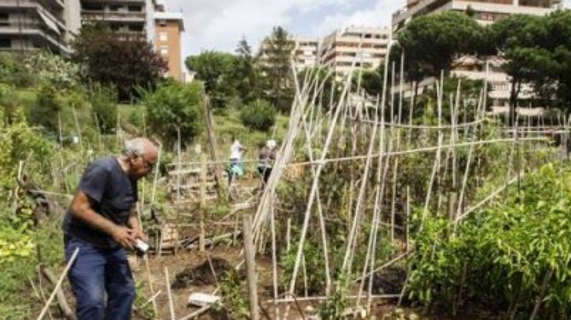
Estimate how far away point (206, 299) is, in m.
3.889
